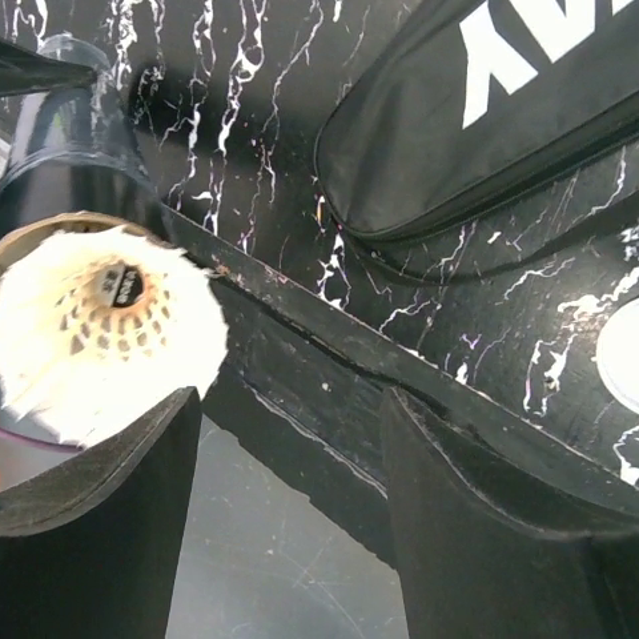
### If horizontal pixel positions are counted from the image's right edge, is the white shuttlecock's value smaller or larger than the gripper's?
larger

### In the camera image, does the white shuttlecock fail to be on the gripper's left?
no

